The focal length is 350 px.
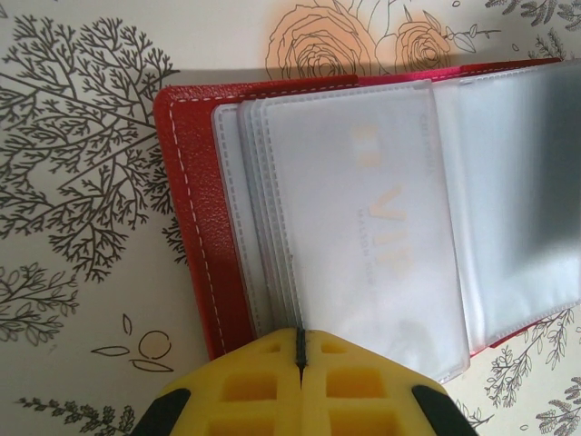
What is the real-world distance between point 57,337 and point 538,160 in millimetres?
152

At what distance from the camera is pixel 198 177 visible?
0.082m

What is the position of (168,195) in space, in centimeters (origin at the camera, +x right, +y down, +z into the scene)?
(-3.1, -0.6, 8.8)

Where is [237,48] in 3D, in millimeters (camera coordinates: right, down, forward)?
(-15, -46, 96)

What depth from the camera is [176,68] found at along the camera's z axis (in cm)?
8.9

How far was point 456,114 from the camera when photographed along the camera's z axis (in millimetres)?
107

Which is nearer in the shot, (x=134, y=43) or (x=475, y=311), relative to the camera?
(x=134, y=43)

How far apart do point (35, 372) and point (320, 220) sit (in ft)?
0.237

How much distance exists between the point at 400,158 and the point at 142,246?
0.071 meters

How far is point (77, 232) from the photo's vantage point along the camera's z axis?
80mm

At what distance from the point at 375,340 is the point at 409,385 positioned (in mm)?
34

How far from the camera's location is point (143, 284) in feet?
0.282

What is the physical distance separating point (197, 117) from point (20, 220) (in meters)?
0.044

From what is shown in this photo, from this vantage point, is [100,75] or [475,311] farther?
[475,311]

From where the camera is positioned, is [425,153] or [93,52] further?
[425,153]

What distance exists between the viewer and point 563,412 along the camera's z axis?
0.528 feet

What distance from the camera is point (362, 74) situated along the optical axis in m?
0.113

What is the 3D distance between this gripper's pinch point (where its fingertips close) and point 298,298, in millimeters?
16

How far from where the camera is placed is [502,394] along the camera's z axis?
0.470 feet

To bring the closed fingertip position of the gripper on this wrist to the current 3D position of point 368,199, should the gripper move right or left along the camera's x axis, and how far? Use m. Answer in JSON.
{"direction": "right", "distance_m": 0.018}

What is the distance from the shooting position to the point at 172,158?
81mm

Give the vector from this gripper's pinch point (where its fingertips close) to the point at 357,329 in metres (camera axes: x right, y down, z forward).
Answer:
(0.015, -0.005, 0.000)

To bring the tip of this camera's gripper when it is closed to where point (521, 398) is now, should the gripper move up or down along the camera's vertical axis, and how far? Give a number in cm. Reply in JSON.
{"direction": "down", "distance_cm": 4.2}

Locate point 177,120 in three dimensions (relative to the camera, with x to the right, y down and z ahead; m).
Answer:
(-0.026, -0.022, 0.080)

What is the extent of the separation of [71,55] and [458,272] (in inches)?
4.70
